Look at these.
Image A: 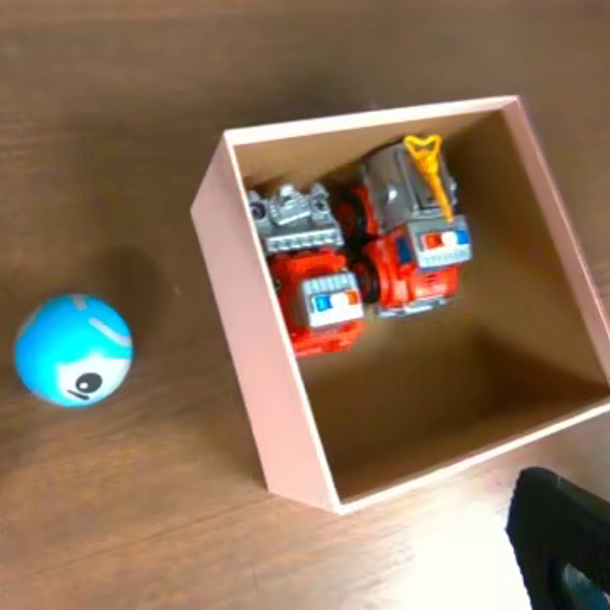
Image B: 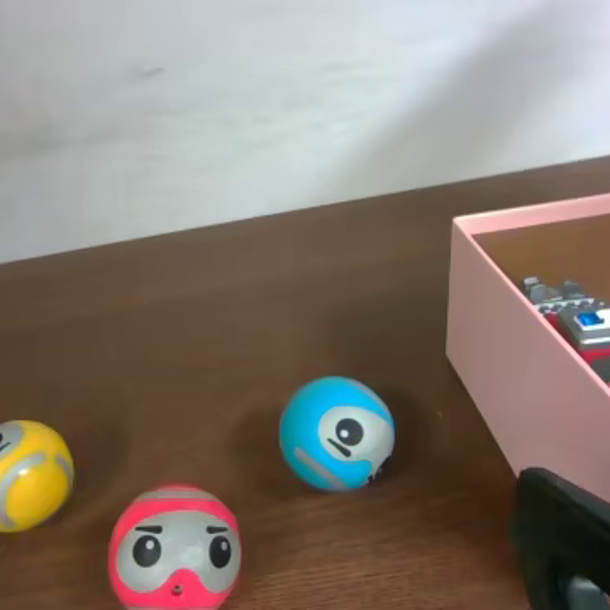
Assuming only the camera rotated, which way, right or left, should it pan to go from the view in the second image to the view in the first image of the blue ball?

right

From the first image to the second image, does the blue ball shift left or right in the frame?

right

